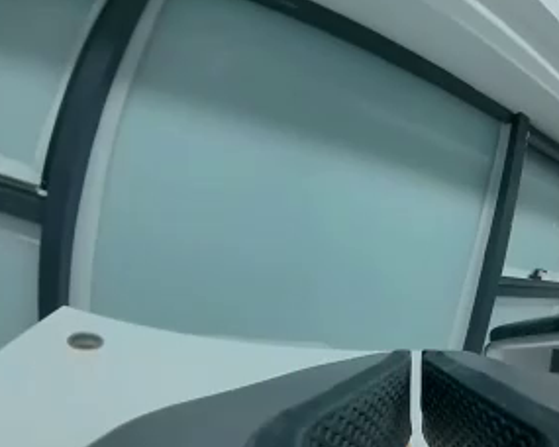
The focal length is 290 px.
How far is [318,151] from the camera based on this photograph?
1.098 m

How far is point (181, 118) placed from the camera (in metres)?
1.041

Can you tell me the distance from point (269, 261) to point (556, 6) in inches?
59.37

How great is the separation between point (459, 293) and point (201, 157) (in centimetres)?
127.7

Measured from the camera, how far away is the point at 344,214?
113.4cm

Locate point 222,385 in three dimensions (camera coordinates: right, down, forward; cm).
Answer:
(-11.6, 28.2, 53.1)

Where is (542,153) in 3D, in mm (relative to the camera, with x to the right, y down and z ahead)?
(1445, -407, 1189)

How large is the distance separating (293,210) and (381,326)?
24.83 inches

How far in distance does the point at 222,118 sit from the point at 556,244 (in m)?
2.003

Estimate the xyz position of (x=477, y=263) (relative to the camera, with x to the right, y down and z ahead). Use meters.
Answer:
(0.944, 0.219, 1.220)

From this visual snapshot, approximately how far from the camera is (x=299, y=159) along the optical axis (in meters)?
1.094

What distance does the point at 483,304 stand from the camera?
3.860 ft

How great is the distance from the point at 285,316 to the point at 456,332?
86.1 centimetres

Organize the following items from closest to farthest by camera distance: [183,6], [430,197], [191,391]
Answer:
[191,391] < [183,6] < [430,197]

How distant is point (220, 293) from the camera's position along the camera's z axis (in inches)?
44.10

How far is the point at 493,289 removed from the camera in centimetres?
116.5

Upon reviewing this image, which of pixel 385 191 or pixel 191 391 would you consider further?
pixel 385 191

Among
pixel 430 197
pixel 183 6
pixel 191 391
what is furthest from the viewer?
pixel 430 197

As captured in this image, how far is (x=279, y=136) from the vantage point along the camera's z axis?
1.080m

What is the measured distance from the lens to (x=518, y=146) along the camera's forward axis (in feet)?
3.611

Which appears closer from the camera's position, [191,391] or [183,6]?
[191,391]

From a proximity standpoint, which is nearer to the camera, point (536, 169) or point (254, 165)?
point (254, 165)

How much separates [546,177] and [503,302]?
830mm
